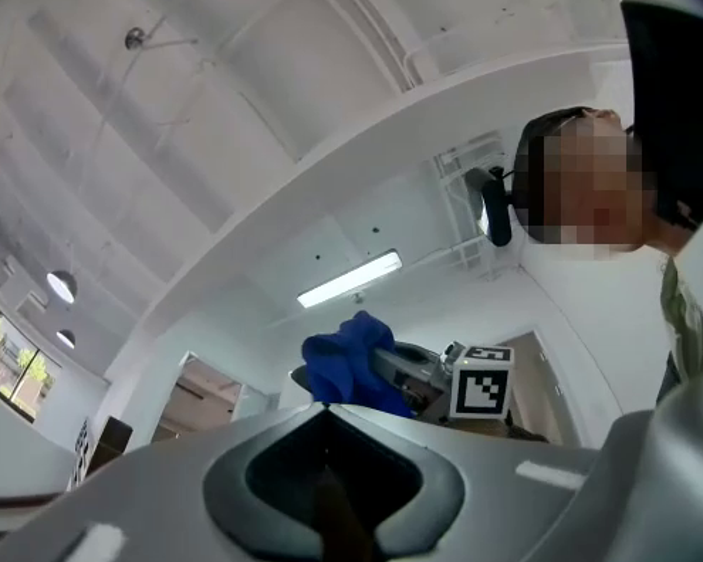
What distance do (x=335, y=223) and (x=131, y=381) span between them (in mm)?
2984

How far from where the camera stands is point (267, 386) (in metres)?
2.778

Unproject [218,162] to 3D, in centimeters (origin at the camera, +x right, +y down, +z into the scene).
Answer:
(-143.0, -135.7, 197.3)

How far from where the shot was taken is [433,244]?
2724 millimetres

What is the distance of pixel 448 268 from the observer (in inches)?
118.40

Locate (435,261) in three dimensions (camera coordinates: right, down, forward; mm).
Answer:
(1124, -266, 2834)

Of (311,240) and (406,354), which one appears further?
(311,240)

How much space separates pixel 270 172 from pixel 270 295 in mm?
1976

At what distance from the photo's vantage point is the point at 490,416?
185 millimetres

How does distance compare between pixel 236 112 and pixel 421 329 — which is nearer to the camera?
pixel 236 112

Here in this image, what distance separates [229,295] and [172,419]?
14.564 feet

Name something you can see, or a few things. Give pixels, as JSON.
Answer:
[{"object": "cloth", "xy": [350, 362]}]

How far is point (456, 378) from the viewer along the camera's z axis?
20.2cm

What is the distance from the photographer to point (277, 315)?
369.3 cm

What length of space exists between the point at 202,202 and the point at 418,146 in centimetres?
261.7

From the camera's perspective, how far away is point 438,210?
2.429 m

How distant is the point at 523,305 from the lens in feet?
6.820

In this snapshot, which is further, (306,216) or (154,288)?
(154,288)
